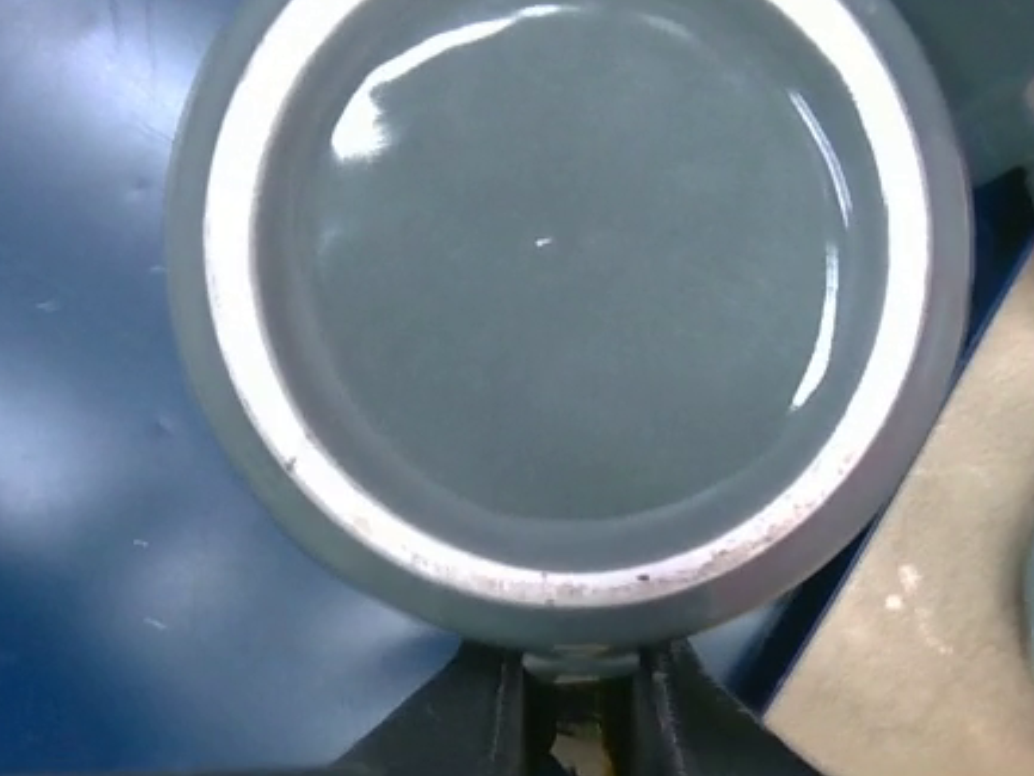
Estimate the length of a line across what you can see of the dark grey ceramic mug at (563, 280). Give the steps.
Actual span ≈ 7.8 cm
Endpoints: (170, 280), (965, 280)
Span in pixels = 965 - 170 = 795 px
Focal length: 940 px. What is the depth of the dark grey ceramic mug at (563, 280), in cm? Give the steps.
Depth = focal length · actual span / span in pixels = 940 · 7.8 / 795 = 9.2 cm
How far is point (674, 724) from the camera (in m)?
0.090
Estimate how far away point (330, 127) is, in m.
0.090
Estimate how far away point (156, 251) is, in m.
0.173
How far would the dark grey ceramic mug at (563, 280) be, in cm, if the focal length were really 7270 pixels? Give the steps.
Depth = focal length · actual span / span in pixels = 7270 · 7.8 / 795 = 71.3 cm
